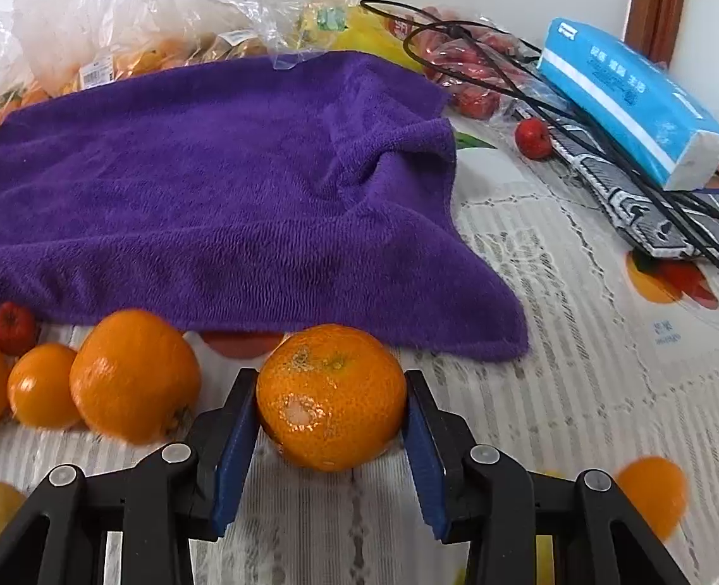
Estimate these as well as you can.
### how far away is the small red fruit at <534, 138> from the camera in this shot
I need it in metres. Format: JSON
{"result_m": 0.222}

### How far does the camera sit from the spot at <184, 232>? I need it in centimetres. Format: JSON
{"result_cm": 12.6}

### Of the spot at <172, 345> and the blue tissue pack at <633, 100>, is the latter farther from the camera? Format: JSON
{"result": true}

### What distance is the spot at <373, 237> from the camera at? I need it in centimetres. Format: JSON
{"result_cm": 12.4}

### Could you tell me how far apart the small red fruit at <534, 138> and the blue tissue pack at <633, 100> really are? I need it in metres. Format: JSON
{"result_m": 0.085}

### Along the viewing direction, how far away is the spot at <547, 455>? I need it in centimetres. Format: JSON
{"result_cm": 11.5}

